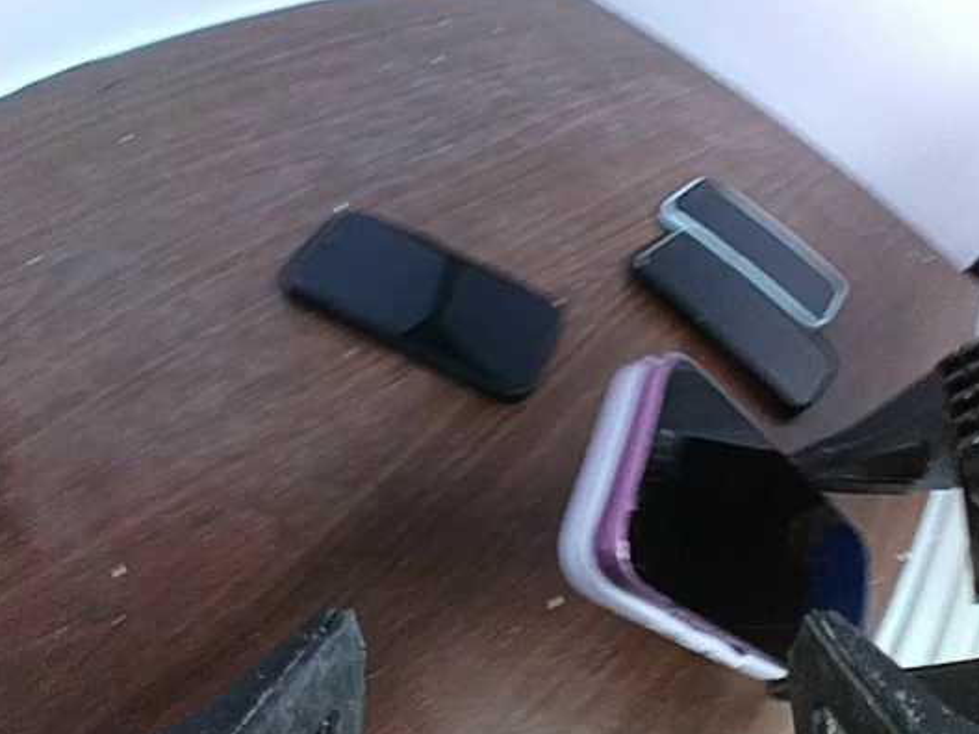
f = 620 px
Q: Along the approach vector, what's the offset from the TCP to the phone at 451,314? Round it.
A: 0.24 m
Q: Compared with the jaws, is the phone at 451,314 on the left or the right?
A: left
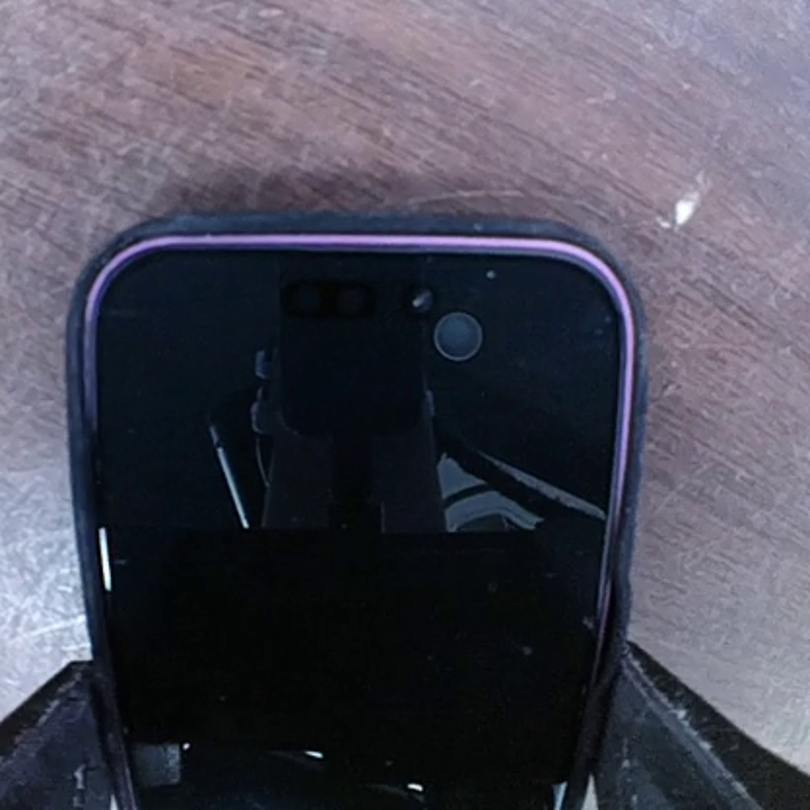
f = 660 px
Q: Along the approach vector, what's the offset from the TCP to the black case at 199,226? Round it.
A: 0.02 m
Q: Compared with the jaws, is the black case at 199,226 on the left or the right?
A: left
